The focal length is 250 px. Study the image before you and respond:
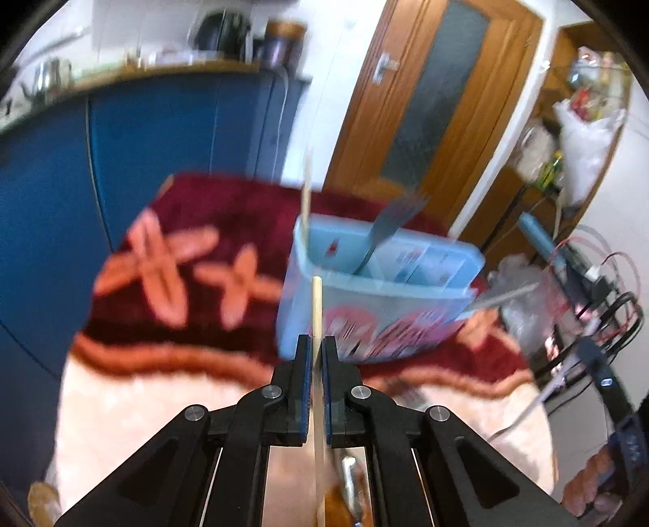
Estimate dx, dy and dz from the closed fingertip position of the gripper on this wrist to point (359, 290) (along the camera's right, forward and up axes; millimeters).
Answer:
(25, 22, 27)

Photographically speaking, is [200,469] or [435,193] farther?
[435,193]

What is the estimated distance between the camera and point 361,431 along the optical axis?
2.69 inches

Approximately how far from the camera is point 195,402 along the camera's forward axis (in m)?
0.160

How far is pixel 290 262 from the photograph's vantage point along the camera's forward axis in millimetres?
185

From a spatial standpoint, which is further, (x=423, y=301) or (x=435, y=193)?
(x=435, y=193)

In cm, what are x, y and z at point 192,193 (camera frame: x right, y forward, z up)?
(-19.8, 33.9, 13.1)

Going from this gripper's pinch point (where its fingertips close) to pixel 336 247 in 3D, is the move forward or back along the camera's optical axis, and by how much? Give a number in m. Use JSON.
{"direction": "forward", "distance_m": 0.074}

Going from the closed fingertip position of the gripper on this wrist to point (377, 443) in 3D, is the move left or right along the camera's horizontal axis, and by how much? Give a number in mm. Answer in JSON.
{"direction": "right", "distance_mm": 17}

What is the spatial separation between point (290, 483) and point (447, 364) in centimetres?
21.1

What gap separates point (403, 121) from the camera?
3.603 ft

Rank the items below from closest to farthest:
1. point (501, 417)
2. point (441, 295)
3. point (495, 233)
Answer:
point (441, 295), point (501, 417), point (495, 233)

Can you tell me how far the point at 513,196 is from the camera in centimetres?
87.1

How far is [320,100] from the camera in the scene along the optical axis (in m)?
1.193

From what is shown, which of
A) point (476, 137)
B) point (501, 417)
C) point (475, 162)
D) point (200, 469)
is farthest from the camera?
point (475, 162)

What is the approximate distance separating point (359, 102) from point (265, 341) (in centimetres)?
132.6

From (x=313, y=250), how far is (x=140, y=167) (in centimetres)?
60.7

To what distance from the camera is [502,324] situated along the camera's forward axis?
1.401ft

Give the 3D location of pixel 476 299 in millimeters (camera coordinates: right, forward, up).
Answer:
(164, 226, -23)

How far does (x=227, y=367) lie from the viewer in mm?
189

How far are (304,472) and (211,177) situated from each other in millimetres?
438

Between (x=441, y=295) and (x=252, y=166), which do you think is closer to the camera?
(x=441, y=295)

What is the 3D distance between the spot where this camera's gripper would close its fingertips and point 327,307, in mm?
37

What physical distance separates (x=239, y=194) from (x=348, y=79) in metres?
1.233

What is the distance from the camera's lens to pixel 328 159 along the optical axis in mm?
1429

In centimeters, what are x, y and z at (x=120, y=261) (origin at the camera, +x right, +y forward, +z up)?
(-22.6, 21.9, 1.9)

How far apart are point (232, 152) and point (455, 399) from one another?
1.064 m
